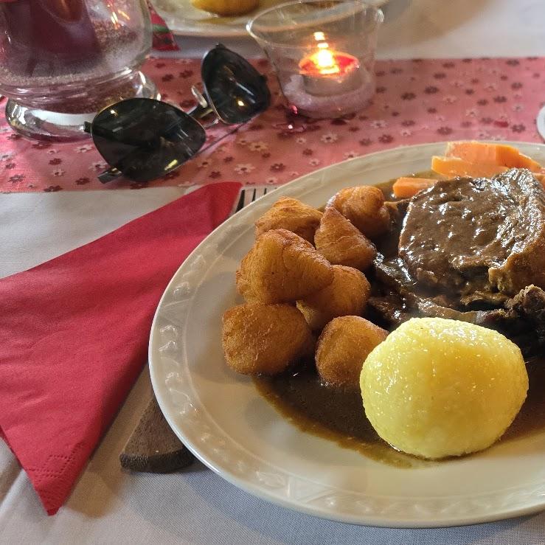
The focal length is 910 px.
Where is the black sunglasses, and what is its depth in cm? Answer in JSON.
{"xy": [175, 128], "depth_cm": 59.8}
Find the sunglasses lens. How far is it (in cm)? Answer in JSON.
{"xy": [146, 138], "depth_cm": 58.9}
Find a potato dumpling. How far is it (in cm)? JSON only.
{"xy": [443, 387], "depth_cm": 35.7}
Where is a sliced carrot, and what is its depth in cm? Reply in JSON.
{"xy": [464, 167], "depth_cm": 49.3}
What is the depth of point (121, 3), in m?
0.634
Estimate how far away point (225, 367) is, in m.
0.419
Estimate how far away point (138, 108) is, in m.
0.582
